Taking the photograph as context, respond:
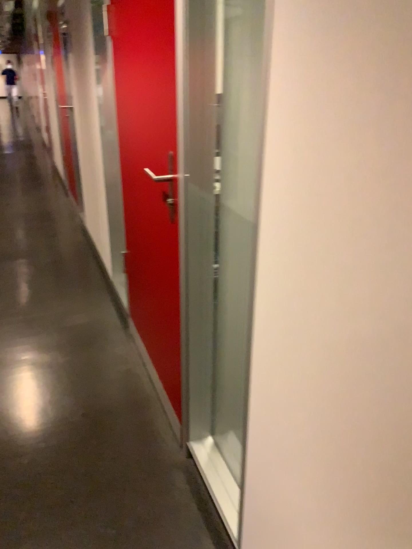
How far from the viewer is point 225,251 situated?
1.36 m

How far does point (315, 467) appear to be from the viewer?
2.76ft

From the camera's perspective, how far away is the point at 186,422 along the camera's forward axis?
1.71 metres

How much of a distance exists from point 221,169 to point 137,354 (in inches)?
54.3

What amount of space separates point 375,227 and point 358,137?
0.41 ft

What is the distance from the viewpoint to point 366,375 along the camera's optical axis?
0.67 metres

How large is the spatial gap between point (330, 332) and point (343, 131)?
1.02ft

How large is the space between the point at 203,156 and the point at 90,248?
2714mm

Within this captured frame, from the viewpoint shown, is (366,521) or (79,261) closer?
(366,521)

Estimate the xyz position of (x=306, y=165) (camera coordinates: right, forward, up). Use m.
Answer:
(0.16, 0.74, 0.17)

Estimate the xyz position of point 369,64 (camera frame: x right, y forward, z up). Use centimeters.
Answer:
(21, 58, 26)

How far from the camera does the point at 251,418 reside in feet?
3.56

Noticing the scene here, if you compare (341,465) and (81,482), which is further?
(81,482)

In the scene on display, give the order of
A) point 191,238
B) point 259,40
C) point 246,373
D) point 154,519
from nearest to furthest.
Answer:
1. point 259,40
2. point 246,373
3. point 191,238
4. point 154,519

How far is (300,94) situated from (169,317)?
111 cm

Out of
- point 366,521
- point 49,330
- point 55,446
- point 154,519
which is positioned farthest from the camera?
point 49,330

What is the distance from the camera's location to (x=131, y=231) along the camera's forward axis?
7.34 ft

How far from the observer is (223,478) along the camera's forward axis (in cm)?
156

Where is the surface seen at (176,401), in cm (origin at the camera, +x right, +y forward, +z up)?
(-12, 181, -52)

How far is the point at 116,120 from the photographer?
239 centimetres

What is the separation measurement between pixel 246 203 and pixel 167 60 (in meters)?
0.51

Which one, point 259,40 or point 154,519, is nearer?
point 259,40

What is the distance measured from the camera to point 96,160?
9.94 feet
